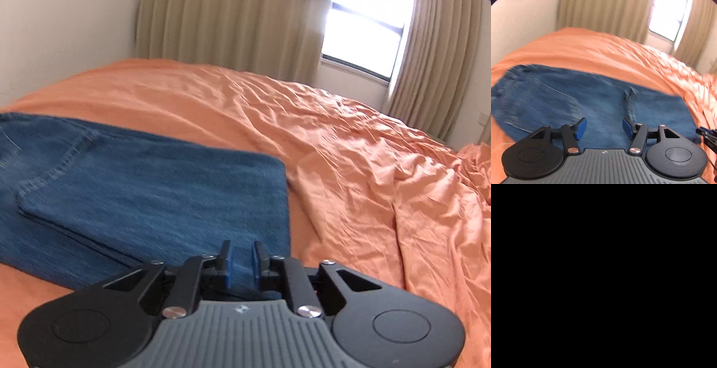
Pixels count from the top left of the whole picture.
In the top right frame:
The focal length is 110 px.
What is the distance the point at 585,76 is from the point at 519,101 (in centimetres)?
18.8

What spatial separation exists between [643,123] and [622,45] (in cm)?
63.4

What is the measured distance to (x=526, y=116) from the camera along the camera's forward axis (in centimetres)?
15.6

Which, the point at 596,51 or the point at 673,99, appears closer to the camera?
the point at 673,99

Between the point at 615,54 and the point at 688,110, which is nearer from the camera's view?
the point at 688,110

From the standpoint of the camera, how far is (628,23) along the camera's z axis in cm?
122.7

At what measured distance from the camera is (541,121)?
0.517 ft

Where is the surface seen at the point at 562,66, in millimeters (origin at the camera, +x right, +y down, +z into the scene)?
(-151, -98, 335)

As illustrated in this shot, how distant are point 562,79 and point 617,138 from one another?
0.193 m

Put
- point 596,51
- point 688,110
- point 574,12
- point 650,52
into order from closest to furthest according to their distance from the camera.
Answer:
1. point 688,110
2. point 596,51
3. point 650,52
4. point 574,12

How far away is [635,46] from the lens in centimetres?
78.5

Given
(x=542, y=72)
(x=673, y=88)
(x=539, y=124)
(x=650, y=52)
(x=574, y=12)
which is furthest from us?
(x=574, y=12)

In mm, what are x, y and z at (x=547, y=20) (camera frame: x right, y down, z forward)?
(-805, -1018, 1013)

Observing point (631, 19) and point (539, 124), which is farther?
point (631, 19)

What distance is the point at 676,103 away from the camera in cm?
35.6

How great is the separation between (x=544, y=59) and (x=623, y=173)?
42.4cm

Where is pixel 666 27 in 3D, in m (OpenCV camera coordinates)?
(1.079, -1.195, 1.370)

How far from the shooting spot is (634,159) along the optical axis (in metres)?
0.051

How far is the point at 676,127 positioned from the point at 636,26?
1475 mm

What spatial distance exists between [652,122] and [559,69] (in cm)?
29.9

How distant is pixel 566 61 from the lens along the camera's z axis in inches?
14.39

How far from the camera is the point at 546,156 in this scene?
1.91 inches

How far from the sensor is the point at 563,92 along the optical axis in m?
0.230
